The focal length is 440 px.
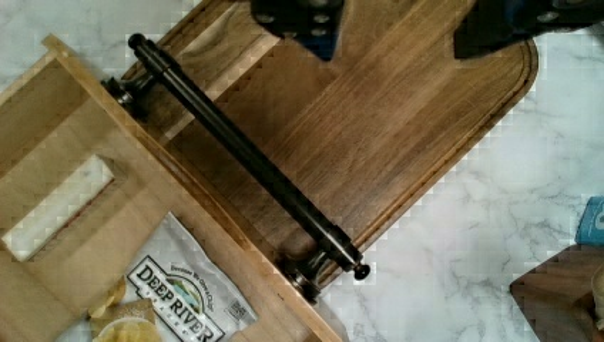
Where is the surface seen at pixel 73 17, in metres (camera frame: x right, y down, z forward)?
(-0.261, -0.164, 0.488)

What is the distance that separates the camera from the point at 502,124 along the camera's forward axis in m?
0.468

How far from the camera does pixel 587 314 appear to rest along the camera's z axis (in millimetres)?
318

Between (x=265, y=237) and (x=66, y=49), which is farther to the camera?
(x=265, y=237)

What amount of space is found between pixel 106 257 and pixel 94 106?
0.154m

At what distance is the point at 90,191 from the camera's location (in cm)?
41.2

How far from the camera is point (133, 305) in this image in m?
0.402

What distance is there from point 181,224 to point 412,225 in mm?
235

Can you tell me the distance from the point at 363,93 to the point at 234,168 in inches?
6.25

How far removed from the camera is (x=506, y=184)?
46.1 cm

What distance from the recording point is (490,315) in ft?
1.463

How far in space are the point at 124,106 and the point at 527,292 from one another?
0.400 meters

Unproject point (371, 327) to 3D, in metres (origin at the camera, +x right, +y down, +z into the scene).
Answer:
(0.063, 0.164, 0.449)

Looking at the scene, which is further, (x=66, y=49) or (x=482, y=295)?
(x=482, y=295)

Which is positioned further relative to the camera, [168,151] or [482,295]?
[482,295]

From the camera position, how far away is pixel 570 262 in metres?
0.414

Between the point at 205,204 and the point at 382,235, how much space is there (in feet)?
0.631

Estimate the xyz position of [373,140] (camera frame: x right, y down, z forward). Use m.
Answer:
(0.068, -0.027, 0.461)

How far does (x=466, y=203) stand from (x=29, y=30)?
1.679 ft

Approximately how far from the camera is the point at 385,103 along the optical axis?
18.33 inches

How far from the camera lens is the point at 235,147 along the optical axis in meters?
0.388
